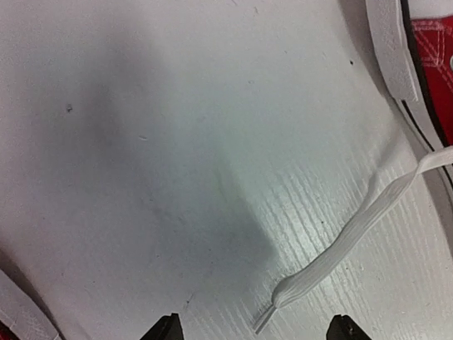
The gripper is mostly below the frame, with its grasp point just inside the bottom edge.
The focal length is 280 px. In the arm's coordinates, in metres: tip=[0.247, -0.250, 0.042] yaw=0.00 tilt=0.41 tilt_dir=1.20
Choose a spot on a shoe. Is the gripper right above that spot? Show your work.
Shoe: pixel (440, 53)
Where the gripper would land: (245, 281)
Gap right in the picture ≈ 0.082 m
Gap up in the picture ≈ 0.110 m
Picture right, in the arm's axes = (cos(yaw), sin(yaw)) = (cos(0.00), sin(0.00)) = (1.000, 0.000)
Picture up, in the arm's axes = (-sin(yaw), cos(yaw)) = (0.000, 1.000)
Move = gap right × picture right + gap up × picture up = 0.082 × (1.000, 0.000) + 0.110 × (0.000, 1.000) = (0.082, 0.110) m
Goal = tip + move = (0.247, -0.250) + (0.082, 0.110) = (0.329, -0.140) m
Distance to move = √(0.082² + 0.110²) = 0.137 m
Lined up (within 0.02 m)? 0.137 ≥ 0.02, so no
